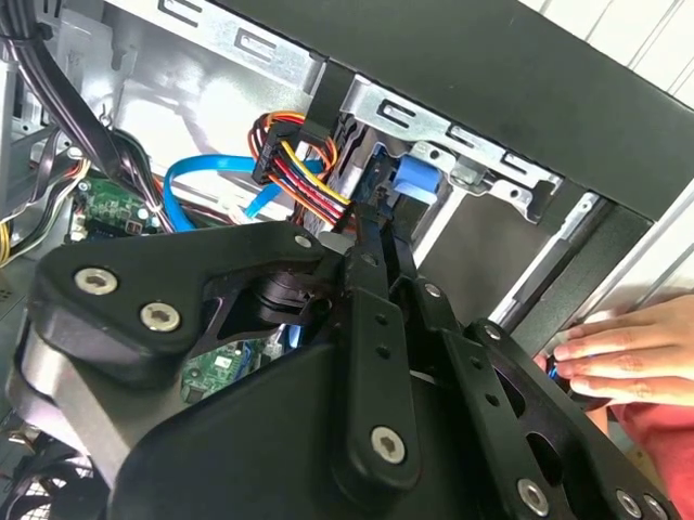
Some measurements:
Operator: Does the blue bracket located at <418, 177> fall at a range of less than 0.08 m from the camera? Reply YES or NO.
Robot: NO
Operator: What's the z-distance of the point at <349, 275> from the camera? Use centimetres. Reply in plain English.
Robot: Looking through the camera, the point at <349, 275> is about 11.1 cm away.
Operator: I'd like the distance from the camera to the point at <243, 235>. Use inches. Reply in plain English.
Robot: The depth of the point at <243, 235> is 4.0 in.
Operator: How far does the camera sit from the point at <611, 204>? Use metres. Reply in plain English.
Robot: From the viewpoint of this photo, the point at <611, 204> is 0.154 m away.
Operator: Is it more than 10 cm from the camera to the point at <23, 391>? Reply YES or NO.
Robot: NO
